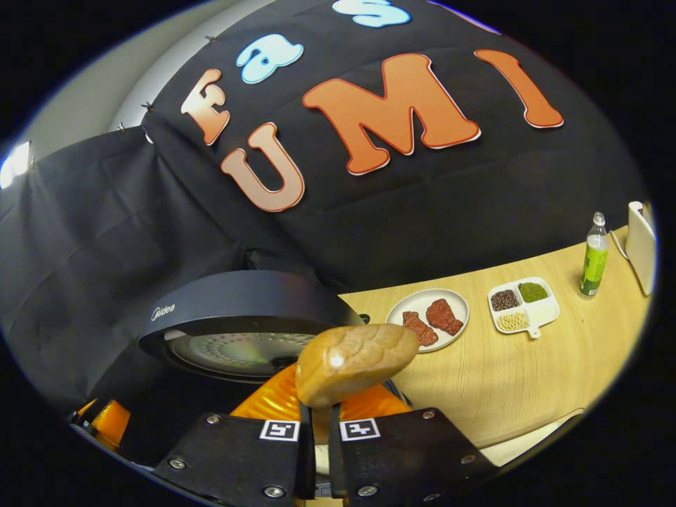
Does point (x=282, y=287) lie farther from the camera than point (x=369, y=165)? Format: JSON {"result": false}
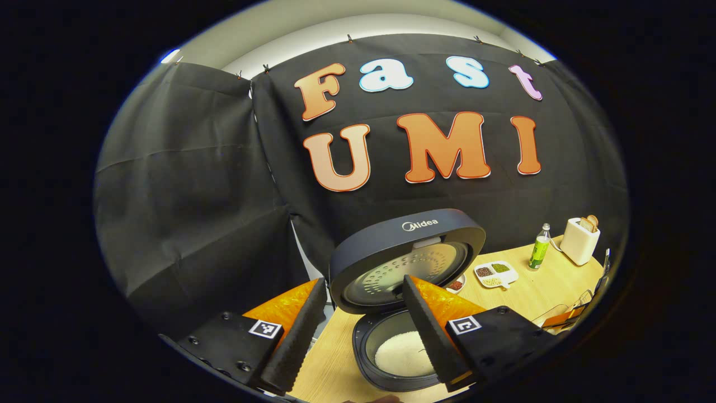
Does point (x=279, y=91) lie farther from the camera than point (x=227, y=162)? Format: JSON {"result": true}
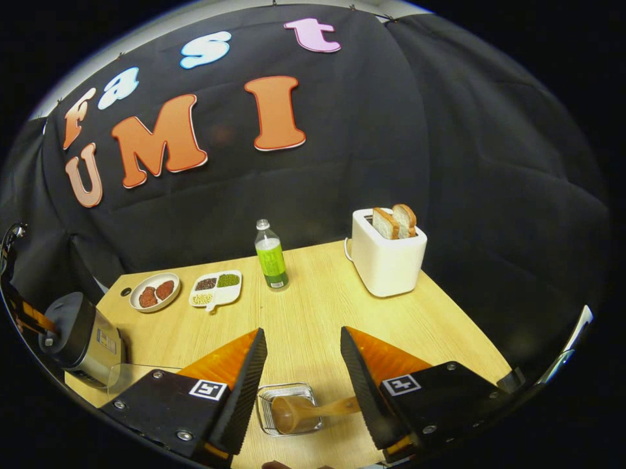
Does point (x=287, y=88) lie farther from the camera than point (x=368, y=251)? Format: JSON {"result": true}
